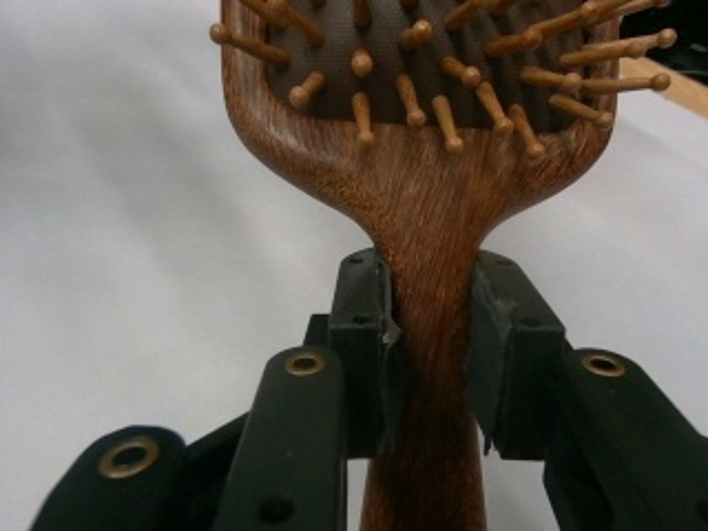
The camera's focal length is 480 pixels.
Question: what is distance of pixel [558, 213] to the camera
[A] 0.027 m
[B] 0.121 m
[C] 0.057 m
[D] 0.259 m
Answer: D

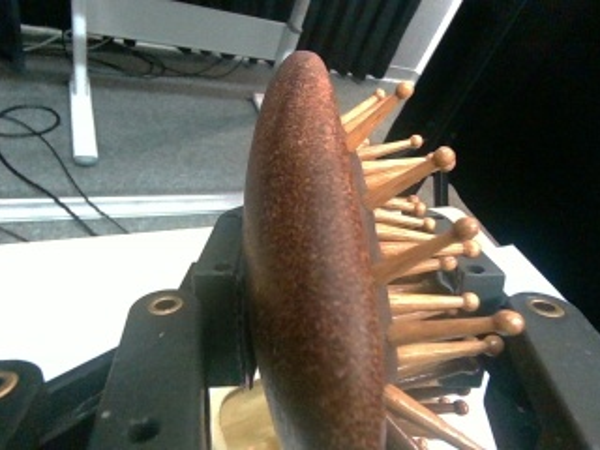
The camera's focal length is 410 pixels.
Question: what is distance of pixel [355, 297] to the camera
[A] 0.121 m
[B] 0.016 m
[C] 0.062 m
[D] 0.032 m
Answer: C

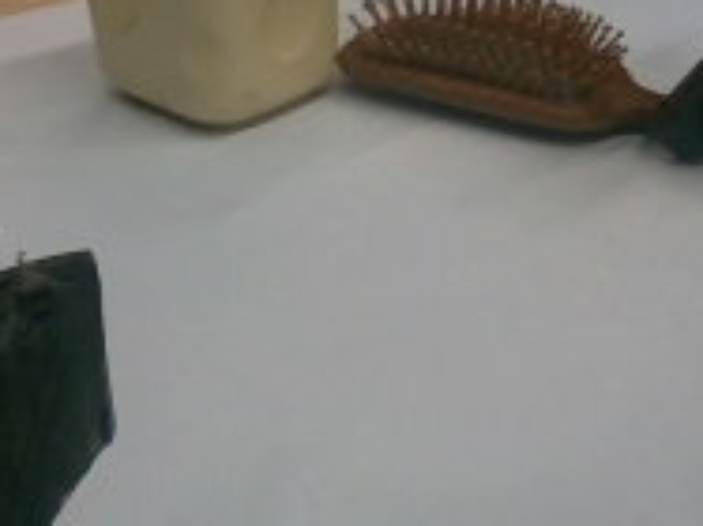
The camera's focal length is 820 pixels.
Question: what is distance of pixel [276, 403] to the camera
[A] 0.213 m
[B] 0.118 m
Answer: A

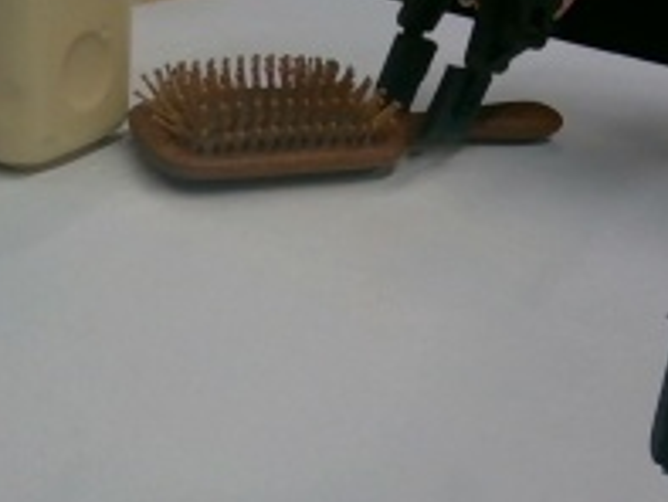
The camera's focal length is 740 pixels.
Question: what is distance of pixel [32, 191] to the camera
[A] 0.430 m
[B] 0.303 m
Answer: B

